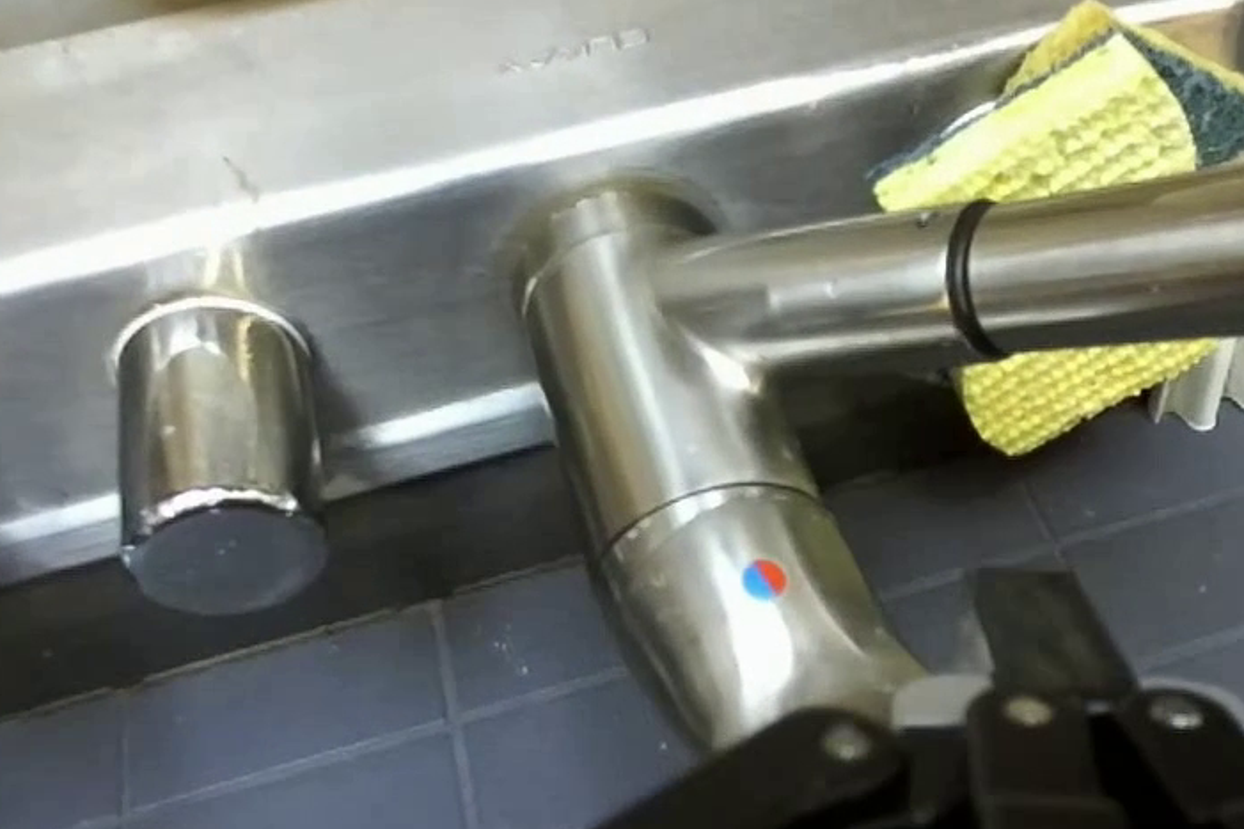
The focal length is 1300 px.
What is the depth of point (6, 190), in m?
0.312
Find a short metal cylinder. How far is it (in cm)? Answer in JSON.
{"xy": [208, 359], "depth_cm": 30.2}
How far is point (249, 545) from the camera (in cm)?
28.3
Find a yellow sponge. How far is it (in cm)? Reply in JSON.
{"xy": [1117, 110], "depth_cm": 29.6}
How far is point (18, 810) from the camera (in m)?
0.392
